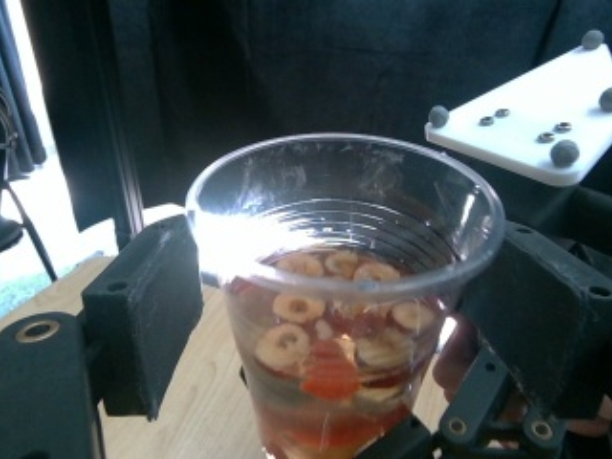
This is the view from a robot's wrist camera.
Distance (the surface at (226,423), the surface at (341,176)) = 301 millimetres
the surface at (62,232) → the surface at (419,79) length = 1513 millimetres
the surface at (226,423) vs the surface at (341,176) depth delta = 218 millimetres
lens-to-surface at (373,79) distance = 1090 millimetres
